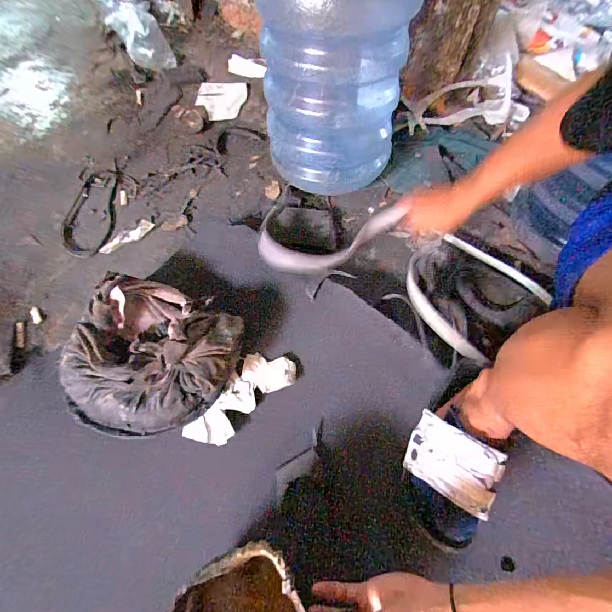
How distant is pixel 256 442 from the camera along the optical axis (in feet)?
1.662

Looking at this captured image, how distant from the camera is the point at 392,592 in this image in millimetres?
329

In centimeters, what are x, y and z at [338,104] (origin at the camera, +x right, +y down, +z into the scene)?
(5.2, -33.0, 58.6)

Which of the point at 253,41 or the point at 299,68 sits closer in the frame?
the point at 299,68

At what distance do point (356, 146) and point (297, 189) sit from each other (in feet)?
0.537

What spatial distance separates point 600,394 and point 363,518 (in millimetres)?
372

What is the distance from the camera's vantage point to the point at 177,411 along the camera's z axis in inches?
18.98

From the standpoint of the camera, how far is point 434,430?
1.504ft

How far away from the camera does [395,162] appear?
2.631ft

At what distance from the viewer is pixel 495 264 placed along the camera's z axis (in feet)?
2.282

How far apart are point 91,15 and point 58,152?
26.51 inches

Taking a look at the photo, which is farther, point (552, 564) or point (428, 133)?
point (428, 133)

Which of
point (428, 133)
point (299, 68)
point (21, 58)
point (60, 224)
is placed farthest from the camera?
point (21, 58)

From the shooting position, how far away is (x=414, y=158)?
81.6 cm

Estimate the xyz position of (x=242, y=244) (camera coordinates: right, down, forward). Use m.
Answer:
(-0.116, -0.114, 0.652)

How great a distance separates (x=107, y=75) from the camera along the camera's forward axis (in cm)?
99.9

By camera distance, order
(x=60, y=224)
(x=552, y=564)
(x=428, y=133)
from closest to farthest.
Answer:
(x=552, y=564), (x=60, y=224), (x=428, y=133)

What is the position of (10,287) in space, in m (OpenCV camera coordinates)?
(-0.543, -0.034, 0.639)

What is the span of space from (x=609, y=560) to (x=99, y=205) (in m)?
0.969

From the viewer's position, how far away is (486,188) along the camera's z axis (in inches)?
19.09

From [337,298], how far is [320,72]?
34.9cm

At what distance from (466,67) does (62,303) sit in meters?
0.981

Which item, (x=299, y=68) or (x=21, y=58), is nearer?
(x=299, y=68)
